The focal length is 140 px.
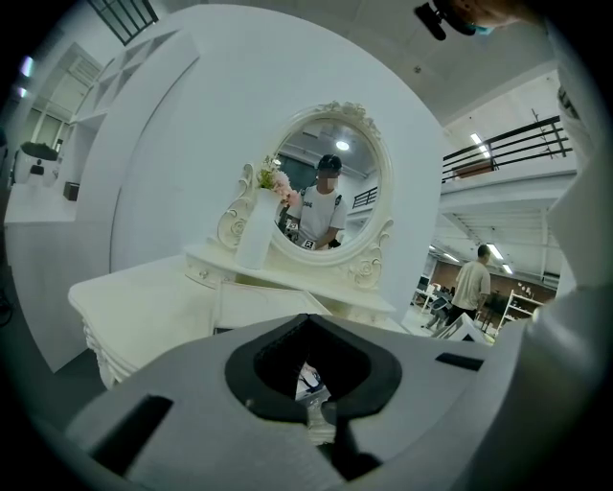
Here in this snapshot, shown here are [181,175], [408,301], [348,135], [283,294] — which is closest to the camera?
[283,294]

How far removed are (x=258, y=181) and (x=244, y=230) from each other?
15.3 cm

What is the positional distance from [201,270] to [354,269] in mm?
535

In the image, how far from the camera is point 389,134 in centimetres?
53.3

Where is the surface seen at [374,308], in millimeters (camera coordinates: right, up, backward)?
(227, -221, -442)

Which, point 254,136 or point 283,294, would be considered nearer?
point 283,294

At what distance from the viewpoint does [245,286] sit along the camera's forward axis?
1.076 ft

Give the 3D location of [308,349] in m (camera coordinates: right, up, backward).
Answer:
(0.001, -0.081, -0.096)

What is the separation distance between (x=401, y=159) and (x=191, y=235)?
96.8cm

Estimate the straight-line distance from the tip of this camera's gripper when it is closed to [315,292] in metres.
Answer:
0.337

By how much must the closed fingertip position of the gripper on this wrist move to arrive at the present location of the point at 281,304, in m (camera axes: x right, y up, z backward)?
(-0.069, -0.085, -0.200)

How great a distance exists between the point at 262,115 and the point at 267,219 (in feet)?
1.478

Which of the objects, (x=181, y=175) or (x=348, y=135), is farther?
(x=348, y=135)

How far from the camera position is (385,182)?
21.74 inches

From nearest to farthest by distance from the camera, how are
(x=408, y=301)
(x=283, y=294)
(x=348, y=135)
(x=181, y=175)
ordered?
(x=283, y=294) < (x=181, y=175) < (x=348, y=135) < (x=408, y=301)

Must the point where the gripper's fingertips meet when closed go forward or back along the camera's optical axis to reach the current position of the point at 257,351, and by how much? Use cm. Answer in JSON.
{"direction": "back", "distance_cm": 5.4}

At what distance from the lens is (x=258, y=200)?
1.371ft

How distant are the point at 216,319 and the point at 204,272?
9.49 inches

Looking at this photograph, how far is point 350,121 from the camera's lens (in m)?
0.506

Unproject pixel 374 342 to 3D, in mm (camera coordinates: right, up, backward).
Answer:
(34, -52, -62)

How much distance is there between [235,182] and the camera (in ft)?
1.545

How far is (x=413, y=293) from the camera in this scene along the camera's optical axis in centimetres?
64.3

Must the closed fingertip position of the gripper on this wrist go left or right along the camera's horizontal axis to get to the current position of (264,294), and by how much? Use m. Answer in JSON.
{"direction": "left", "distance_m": 0.111}

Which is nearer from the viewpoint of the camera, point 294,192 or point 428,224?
point 294,192

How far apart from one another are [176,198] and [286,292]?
577 millimetres

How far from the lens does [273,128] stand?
46.6 cm

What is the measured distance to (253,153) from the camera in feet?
1.535
